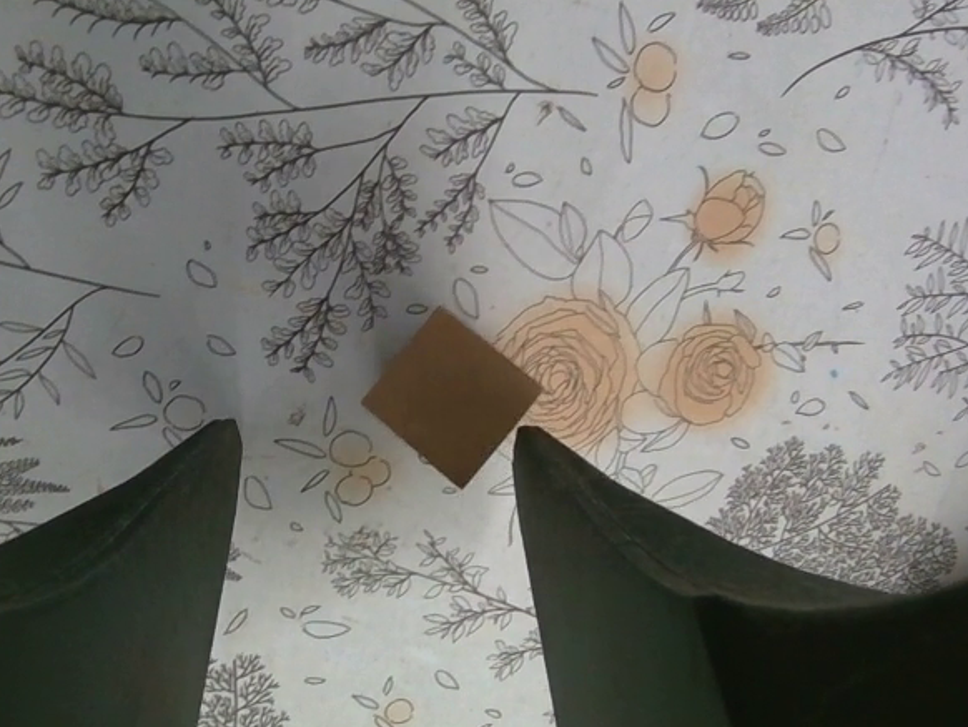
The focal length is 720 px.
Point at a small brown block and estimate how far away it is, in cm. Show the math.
Location: (453, 395)
Endpoints: (401, 353), (502, 439)
Apparent size = sqrt((502 - 401)**2 + (439 - 353)**2) = 133 px
Real size ~ 2.8 cm
Depth = focal length * real size / apparent size = 720 * 2.8 / 133 = 15.2 cm
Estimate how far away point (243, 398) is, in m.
0.152
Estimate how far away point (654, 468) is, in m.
0.180
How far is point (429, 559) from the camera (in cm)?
17.1
